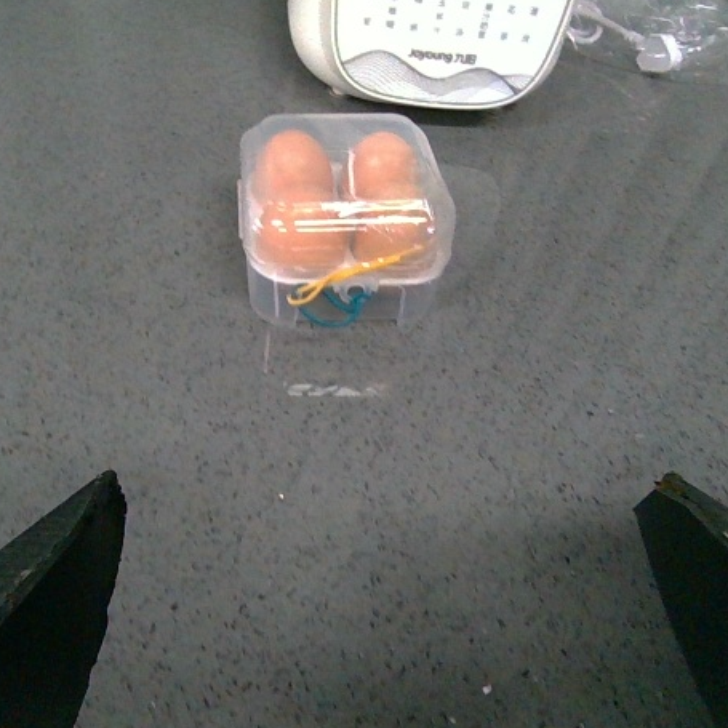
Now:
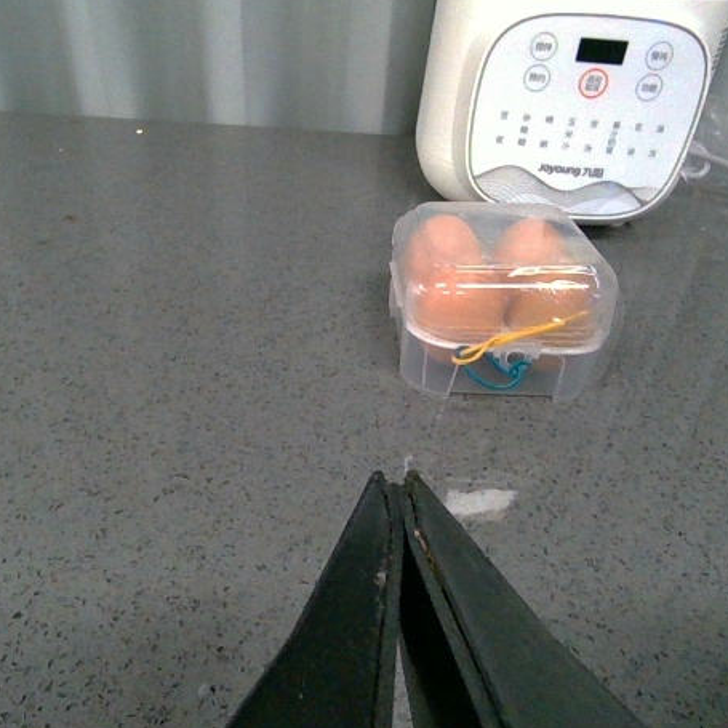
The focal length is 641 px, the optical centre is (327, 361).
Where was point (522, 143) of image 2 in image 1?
[391, 25]
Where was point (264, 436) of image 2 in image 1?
[106, 382]
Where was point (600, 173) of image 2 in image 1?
[473, 59]
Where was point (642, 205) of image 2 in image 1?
[515, 93]
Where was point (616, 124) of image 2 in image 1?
[489, 5]
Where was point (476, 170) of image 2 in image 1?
[343, 55]
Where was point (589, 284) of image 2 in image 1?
[424, 218]
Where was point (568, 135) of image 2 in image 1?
[439, 17]
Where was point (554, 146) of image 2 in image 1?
[424, 29]
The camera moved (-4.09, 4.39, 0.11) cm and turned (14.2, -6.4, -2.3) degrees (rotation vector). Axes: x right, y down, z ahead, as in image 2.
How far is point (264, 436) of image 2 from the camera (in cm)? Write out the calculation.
Match in image 1: (106, 382)
Lens distortion: small
Corrected for the turn = (106, 382) rotated by (-14.2, 6.4, 2.3) degrees = (173, 535)
Parallax in y = 535 − 436 = 99 px
Pixels from centre = 535 − 361 = 174 px
Depth = (focal length × move down − pixels from centre × move ahead) / parallax = (641 × 4.39 − 174 × 0.11) / 99 = (2813.99 − 19.14) / 99 = 2794.85 / 99 = 28.2 cm
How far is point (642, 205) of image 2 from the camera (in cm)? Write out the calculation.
Match in image 1: (515, 93)
Lens distortion: small
Corrected for the turn = (515, 93) rotated by (-14.2, 6.4, 2.3) degrees = (587, 267)
Parallax in y = 267 − 205 = 62 px
Pixels from centre = 267 − 361 = -94 px
Depth = (focal length × move down − pixels from centre × move ahead) / parallax = (641 × 4.39 − (-94) × 0.11) / 62 = (2813.99 − (-10.34)) / 62 = 2824.33 / 62 = 45.6 cm
